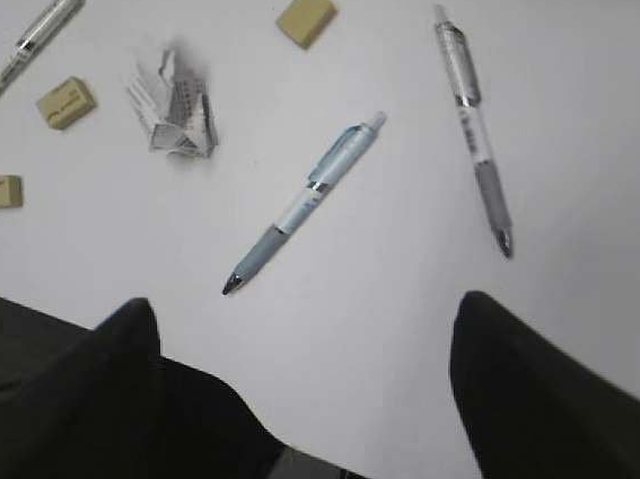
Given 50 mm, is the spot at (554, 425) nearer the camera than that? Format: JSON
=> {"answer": false}
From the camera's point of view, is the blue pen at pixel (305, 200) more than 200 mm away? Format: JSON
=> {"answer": true}
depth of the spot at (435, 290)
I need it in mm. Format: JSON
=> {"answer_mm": 324}
